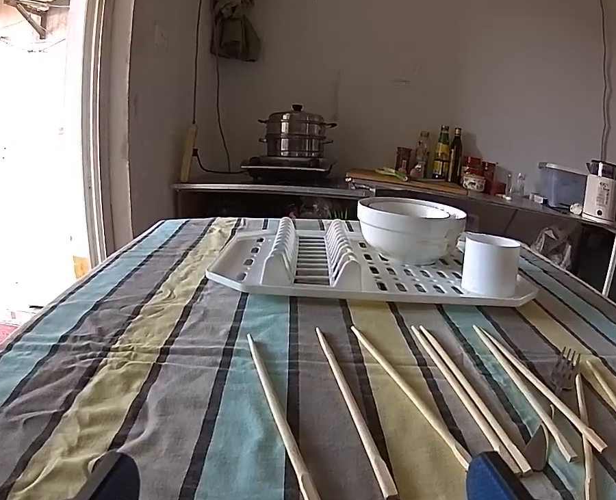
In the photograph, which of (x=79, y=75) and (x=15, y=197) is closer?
(x=79, y=75)

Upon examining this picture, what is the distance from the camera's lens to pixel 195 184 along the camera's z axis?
1.553m

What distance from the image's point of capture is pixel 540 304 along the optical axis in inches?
18.77

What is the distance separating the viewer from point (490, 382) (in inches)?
11.52

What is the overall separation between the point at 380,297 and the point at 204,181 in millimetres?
1298

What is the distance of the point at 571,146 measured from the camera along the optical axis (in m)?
1.682

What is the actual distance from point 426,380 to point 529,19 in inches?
80.19

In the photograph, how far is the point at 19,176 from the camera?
7.398 ft

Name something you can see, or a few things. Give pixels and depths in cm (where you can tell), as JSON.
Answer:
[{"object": "white dish rack tray", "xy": [362, 276]}, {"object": "metal fork", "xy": [562, 377], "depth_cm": 30.2}, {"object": "white cup", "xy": [490, 263], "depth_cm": 44.4}]

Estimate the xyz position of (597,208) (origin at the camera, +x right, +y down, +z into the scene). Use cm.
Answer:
(109.1, -21.5, 133.4)

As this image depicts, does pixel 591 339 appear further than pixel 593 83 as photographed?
No

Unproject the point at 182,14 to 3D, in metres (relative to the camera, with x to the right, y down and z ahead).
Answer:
(-0.471, -0.951, 1.421)

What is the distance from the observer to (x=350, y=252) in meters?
0.522

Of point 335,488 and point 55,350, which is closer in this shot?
point 335,488

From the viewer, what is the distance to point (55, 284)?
1.790 m

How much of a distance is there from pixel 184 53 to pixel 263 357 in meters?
1.529

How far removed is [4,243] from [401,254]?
2867 millimetres

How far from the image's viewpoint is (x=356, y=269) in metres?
0.445
